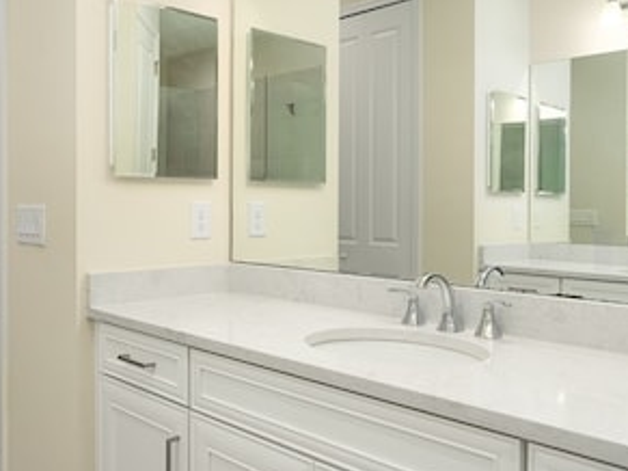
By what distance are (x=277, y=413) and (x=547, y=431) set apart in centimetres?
59

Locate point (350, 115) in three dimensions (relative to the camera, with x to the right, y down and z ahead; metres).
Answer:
(0.11, -0.37, 2.05)

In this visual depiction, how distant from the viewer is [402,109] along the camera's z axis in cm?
194

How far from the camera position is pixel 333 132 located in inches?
83.0

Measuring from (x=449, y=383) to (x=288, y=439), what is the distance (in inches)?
14.9

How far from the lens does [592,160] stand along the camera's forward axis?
1.60 m

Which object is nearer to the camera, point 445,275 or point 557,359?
point 557,359

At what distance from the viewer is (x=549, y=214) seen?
1.66 m

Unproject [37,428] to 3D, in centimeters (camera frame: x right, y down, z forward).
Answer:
(-89, 62, 212)

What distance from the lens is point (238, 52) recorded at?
229 cm

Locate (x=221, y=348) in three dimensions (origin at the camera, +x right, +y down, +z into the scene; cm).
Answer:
(-21, 25, 150)

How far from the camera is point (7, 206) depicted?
7.38 ft

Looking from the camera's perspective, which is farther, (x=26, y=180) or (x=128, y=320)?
(x=26, y=180)

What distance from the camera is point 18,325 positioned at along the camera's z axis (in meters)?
2.21

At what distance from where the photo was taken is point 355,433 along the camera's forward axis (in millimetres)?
1242

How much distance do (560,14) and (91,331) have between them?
1.53 m

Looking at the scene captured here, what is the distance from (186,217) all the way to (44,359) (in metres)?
0.63

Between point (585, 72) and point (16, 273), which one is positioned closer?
point (585, 72)

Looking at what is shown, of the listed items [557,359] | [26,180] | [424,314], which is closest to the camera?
[557,359]

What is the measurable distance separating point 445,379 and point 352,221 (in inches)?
34.7

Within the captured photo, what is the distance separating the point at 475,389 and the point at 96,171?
1300 mm

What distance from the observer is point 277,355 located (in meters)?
1.36

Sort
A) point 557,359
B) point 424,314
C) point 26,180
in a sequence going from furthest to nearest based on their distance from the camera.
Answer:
1. point 26,180
2. point 424,314
3. point 557,359
